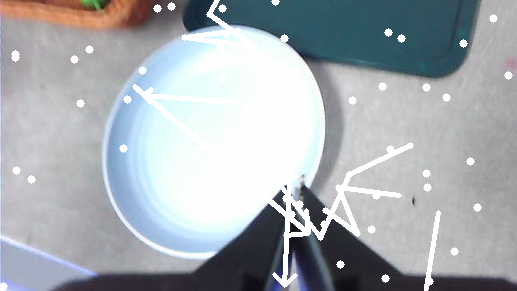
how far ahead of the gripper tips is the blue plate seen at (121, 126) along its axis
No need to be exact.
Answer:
In the gripper's forward direction, the gap from the tips to the blue plate seen at (121, 126) measures 24 cm.
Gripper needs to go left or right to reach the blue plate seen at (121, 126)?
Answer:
For alignment with the blue plate seen at (121, 126), the direction of travel is left.
